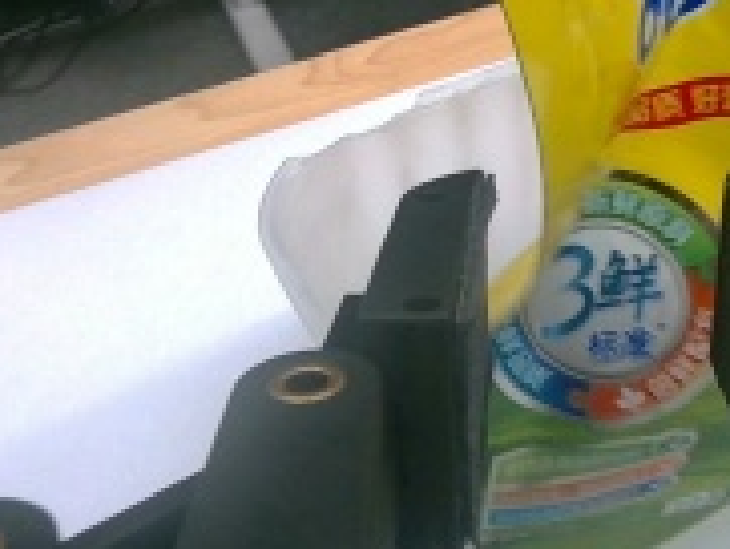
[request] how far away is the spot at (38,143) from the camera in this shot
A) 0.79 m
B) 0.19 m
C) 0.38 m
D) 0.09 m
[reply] C
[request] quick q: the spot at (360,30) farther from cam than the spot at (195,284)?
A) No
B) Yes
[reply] B
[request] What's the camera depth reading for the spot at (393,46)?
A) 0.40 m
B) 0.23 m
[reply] A
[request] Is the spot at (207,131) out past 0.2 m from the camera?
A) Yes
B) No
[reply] A
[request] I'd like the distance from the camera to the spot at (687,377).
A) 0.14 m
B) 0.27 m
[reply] A
